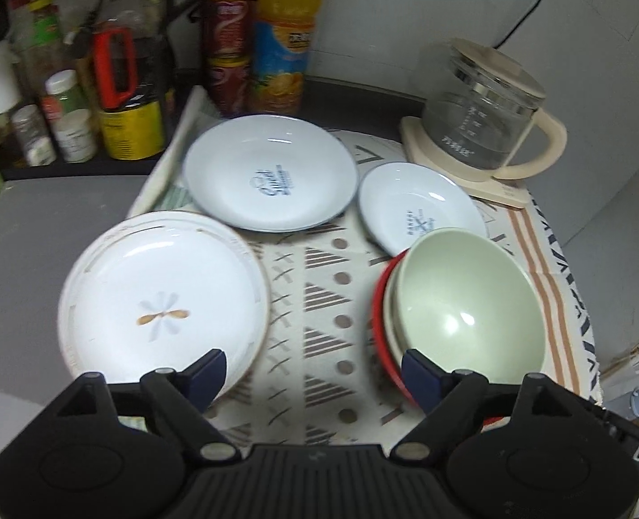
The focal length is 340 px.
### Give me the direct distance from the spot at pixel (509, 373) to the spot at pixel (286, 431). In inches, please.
Straight line: 7.7 in.

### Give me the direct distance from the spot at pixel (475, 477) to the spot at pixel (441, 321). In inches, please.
Straight line: 10.6 in.

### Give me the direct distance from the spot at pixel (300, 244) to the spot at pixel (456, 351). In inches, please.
Straight line: 7.6 in.

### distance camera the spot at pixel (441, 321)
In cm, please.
Roughly 30.1 cm.

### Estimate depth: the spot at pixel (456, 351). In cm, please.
Maybe 29.2 cm.

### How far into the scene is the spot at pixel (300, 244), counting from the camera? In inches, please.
13.8 in, roughly.

